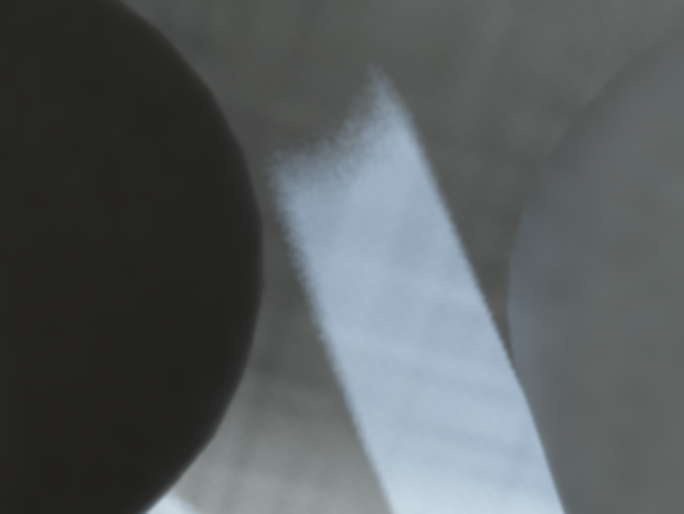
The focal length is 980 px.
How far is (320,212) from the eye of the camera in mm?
135

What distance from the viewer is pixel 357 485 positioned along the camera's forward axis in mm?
148

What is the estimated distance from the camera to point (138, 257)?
0.266 feet

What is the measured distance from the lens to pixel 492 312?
0.14 m

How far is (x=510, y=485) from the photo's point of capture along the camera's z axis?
0.482 feet

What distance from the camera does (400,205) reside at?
13.4cm

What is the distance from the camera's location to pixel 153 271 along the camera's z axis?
0.270 ft

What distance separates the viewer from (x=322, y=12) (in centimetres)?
12.6
